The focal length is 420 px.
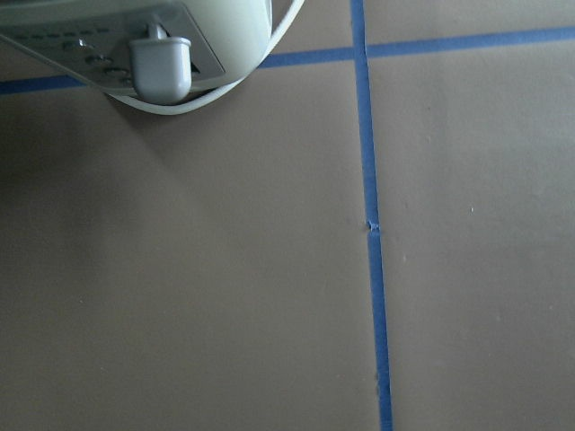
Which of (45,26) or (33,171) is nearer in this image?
(45,26)

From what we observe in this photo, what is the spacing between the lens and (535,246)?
1.060 feet

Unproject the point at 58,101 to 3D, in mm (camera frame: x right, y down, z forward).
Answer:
(-178, -91, 325)

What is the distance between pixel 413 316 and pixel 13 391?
1.080 feet

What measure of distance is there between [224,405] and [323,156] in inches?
8.40

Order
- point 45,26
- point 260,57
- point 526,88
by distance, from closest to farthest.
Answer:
point 45,26 < point 260,57 < point 526,88

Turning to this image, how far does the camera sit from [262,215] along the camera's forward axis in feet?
1.071

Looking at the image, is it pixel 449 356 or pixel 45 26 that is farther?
pixel 449 356

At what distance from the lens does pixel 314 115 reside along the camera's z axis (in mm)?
322

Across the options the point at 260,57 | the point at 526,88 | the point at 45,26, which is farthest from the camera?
the point at 526,88

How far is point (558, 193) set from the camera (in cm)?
32.1

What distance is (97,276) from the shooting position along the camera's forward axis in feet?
1.088

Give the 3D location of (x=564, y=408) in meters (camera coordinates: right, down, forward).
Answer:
(0.219, 0.151, 0.329)

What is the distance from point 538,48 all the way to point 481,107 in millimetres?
62

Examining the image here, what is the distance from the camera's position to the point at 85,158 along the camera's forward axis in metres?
0.327

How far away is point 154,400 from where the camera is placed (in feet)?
1.102

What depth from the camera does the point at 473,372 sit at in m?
0.329

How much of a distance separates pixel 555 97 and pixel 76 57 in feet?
1.076

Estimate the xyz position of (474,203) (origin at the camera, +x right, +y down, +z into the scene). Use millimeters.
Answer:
(144, -11, 323)

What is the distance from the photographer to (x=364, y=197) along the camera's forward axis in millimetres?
324

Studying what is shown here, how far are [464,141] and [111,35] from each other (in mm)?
253

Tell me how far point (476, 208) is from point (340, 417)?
19.7 cm

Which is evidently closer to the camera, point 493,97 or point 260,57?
point 260,57
